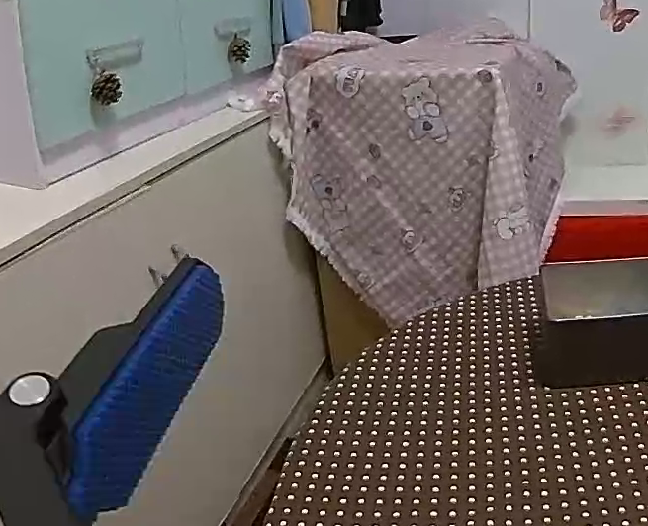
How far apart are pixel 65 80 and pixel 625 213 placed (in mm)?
1381

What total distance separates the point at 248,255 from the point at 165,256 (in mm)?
261

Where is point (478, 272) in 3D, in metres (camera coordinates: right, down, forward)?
(0.298, 0.022, 1.176)

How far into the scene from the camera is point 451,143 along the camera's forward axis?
1151 millimetres

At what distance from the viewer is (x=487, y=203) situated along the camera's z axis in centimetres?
113.5

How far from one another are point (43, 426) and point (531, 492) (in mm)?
357

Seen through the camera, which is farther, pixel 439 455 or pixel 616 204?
pixel 616 204

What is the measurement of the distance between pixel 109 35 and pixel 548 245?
1.210 m

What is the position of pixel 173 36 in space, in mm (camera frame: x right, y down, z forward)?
(-284, -387, 1028)

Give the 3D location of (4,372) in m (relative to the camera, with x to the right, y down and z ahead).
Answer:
(-0.381, 0.153, 0.651)

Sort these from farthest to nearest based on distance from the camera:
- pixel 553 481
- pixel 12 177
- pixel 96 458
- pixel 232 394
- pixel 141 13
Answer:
pixel 232 394
pixel 141 13
pixel 12 177
pixel 553 481
pixel 96 458

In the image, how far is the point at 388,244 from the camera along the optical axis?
1.294 meters

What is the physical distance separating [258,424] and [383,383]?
83.6 cm

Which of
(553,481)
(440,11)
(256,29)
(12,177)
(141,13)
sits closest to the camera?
(553,481)

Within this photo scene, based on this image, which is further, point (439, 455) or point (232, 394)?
point (232, 394)

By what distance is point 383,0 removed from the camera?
1.677m

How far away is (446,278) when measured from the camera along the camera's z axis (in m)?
1.258

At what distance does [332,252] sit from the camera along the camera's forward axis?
1.362 m

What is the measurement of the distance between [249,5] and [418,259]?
0.655 m

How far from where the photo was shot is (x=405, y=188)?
48.43 inches

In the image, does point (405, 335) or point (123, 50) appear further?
point (123, 50)

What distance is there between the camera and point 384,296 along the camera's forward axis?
4.400 ft

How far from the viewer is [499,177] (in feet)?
3.638
